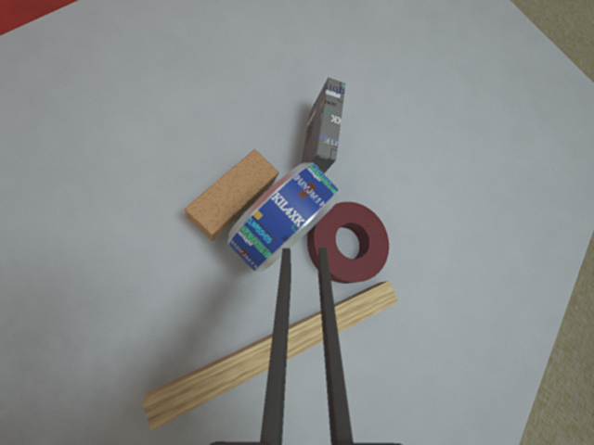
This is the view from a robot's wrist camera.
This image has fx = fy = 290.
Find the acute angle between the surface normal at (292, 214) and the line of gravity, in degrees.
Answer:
15
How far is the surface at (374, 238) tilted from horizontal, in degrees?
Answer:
1
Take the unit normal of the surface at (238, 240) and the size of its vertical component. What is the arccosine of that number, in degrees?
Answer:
69
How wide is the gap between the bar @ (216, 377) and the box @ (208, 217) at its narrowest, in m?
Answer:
0.09
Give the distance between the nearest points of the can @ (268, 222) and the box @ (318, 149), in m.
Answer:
0.01
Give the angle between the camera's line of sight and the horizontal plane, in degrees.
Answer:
68
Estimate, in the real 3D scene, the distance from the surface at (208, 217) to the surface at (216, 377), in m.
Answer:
0.11
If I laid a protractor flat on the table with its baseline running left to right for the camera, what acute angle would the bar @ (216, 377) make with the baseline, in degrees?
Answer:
23
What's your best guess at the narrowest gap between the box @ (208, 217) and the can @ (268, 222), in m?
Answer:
0.01
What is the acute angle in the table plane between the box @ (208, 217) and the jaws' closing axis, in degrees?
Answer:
49
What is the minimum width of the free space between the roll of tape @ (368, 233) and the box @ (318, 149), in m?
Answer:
0.03
